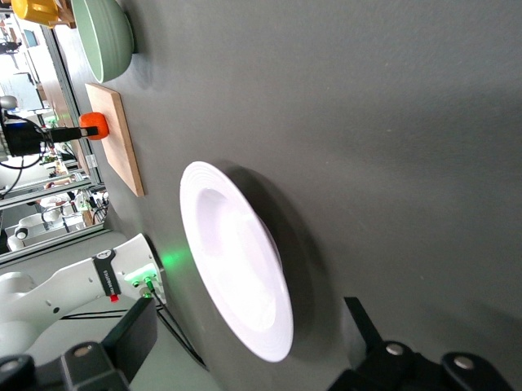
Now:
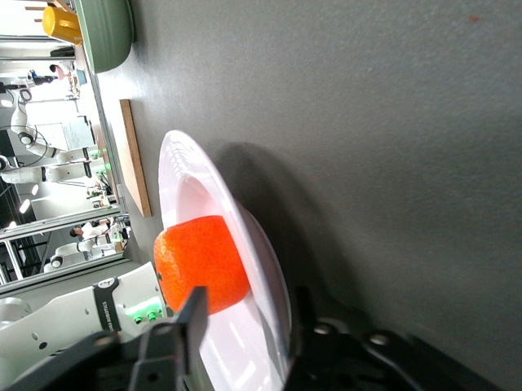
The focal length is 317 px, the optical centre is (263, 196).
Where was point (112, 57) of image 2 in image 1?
[118, 68]
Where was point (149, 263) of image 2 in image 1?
[140, 235]
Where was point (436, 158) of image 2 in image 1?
[352, 206]
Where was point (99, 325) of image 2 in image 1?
[102, 290]
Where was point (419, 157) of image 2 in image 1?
[346, 204]
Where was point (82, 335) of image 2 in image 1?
[89, 299]
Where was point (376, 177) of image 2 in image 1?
[328, 208]
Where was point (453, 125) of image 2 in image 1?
[357, 195]
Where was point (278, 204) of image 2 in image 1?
[274, 210]
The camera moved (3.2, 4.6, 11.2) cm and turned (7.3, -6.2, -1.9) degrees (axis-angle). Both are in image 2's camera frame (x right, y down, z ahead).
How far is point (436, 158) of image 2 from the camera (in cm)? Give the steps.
Same point in image 1: (352, 206)
Lens distortion: small
Without the rotation = (352, 206) rotated by (-7.3, 6.2, 1.9) degrees = (391, 252)
Disparity in y = 252 − 158 = 94 px
Pixels from centre = 252 − 196 = 56 px
Depth = (focal length × move down − pixels from centre × move ahead) ÷ disparity = (317 × 4.6 − 56 × 11.2) ÷ 94 = (1458.2 − 627.2) ÷ 94 = 831 ÷ 94 = 8.8 cm
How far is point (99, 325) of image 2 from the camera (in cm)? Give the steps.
Same point in image 1: (102, 290)
Lens distortion: small
Without the rotation = (102, 290) rotated by (-7.3, 6.2, 1.9) degrees = (133, 325)
Disparity in x = 133 − 99 = 34 px
Pixels from centre = 133 − 263 = -130 px
Depth = (focal length × move right − pixels from centre × move ahead) ÷ disparity = (317 × 3.2 − (-130) × 11.2) ÷ 34 = (1014.4 − (-1456)) ÷ 34 = 2470.4 ÷ 34 = 72.7 cm
